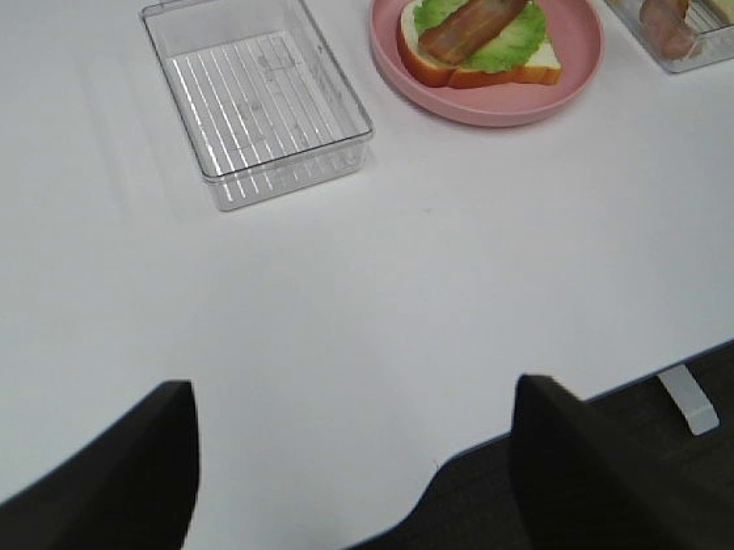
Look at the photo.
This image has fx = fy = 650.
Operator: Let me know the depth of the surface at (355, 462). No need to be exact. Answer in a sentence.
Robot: In this image, the depth of the surface at (355, 462) is roughly 16 inches.
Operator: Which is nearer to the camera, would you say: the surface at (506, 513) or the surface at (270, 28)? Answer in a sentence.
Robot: In the comparison between the surface at (506, 513) and the surface at (270, 28), the closer to the camera is the surface at (270, 28).
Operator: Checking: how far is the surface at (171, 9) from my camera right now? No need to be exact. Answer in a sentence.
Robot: The surface at (171, 9) lies at roughly 21 inches from the camera.
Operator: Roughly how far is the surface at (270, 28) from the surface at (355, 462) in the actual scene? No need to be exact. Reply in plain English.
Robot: Straight-line distance, the surface at (270, 28) to the surface at (355, 462): 16 inches.
